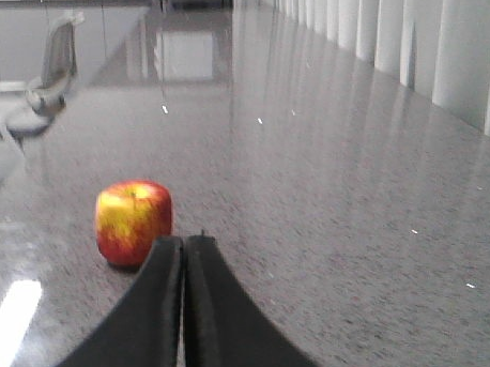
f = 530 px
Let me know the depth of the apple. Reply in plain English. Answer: The apple sits about 443 mm away.
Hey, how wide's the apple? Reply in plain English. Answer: Approximately 66 mm.
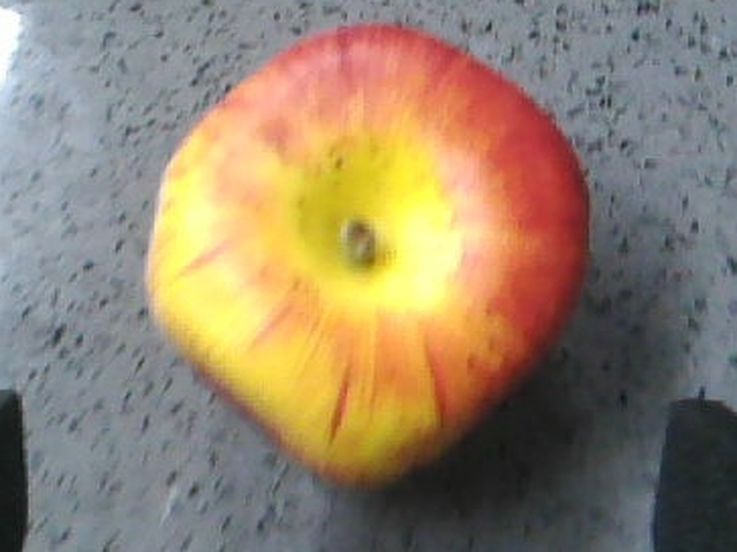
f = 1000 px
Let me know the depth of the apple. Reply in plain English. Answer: The apple sits about 154 mm away.
